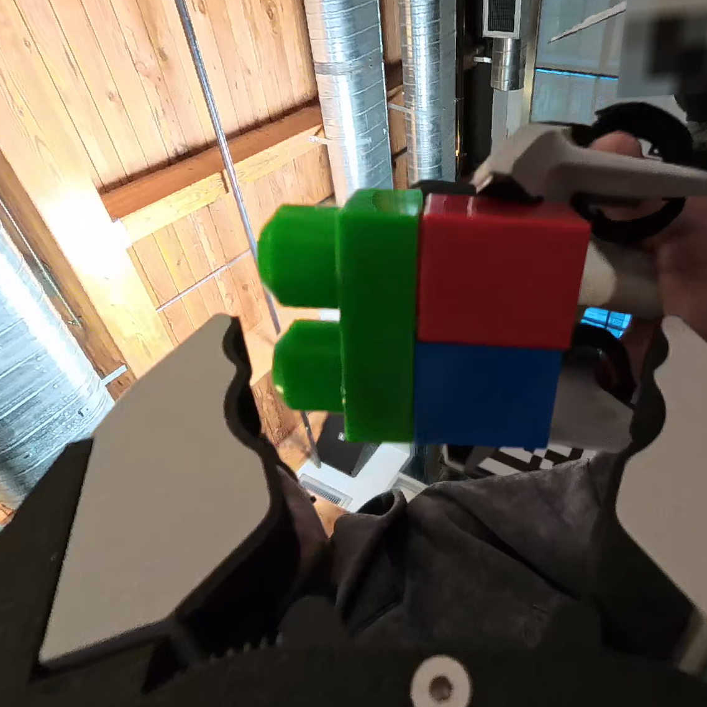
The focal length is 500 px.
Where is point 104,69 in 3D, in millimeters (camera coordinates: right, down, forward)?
(-1104, -1313, 2557)

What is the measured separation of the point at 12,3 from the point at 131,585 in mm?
2865

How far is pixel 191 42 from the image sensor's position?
232.9cm

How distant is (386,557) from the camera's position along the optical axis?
0.479 metres

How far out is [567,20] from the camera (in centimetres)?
432.6

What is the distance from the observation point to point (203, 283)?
3.419m

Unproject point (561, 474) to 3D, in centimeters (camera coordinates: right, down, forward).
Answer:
(21.7, 12.5, 48.5)

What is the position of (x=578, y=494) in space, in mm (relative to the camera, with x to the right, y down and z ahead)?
(221, 138, 455)

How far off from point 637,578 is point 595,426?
0.102 metres

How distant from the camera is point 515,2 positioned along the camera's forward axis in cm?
376.4

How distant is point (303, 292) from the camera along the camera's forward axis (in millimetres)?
130

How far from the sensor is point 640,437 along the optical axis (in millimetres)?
91

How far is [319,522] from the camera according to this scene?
49.7cm

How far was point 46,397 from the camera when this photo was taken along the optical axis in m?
1.925
